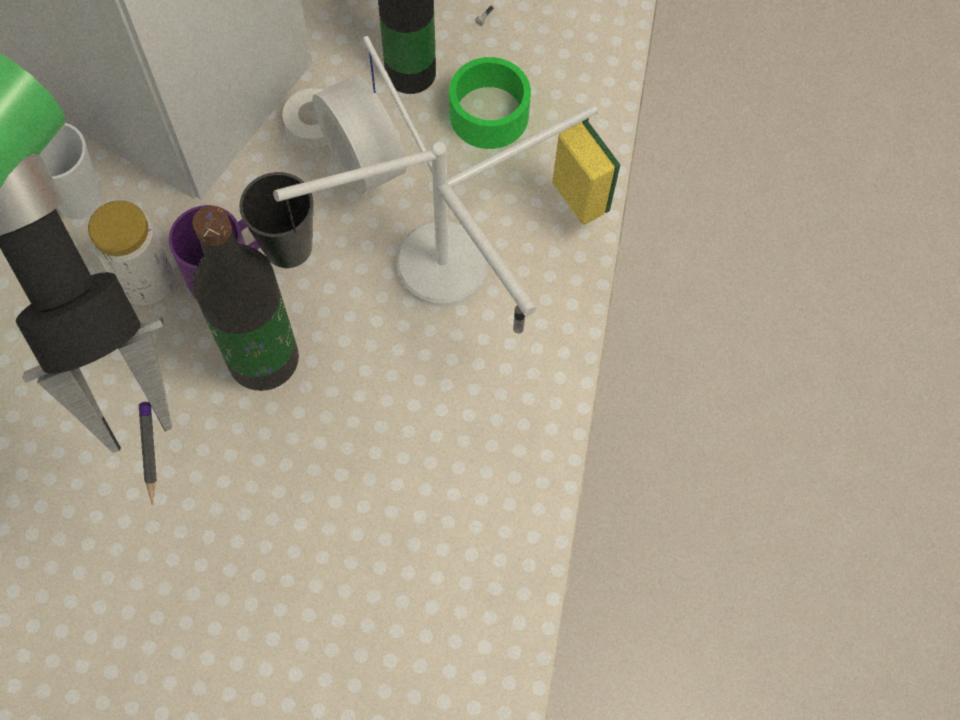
Between the cup at (76,180) and the sponge at (585,172), what's the distance (m)? A rough figure will do.
Answer: 0.5
quick q: the cup at (76,180) under 2 m from the cam?
Answer: yep
What's the depth to the spot at pixel (222,140) (m)? A rough figure will do.
Answer: 1.4
What's the range from the camera to the sponge at (585,172) (m)? A rough figure will do.
Answer: 1.3
Tell me how far into the scene the spot at pixel (304,55) sits, measured from the camera. I need it in m. A rough figure will do.
Answer: 1.5
